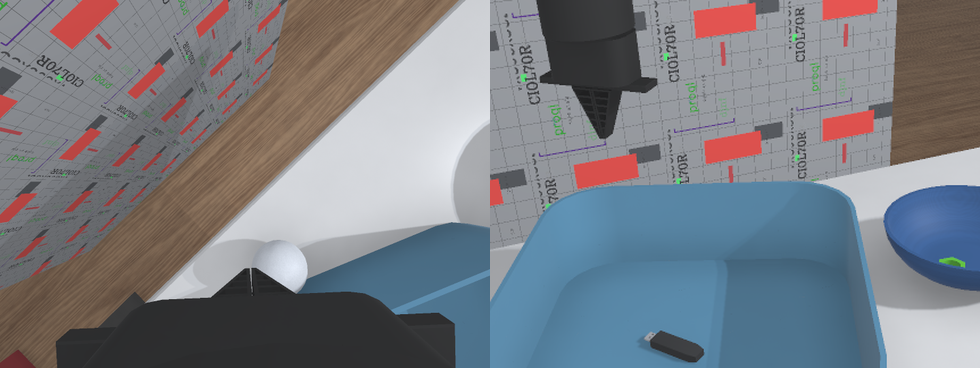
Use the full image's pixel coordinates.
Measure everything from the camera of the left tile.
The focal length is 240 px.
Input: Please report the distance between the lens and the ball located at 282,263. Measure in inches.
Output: 6.5 in
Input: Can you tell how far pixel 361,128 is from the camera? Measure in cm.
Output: 20.6 cm
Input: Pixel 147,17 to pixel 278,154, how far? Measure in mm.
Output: 836 mm
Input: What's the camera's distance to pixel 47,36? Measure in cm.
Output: 27.0 cm
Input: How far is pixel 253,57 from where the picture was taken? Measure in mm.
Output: 776 mm
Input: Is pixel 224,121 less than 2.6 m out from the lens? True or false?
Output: True
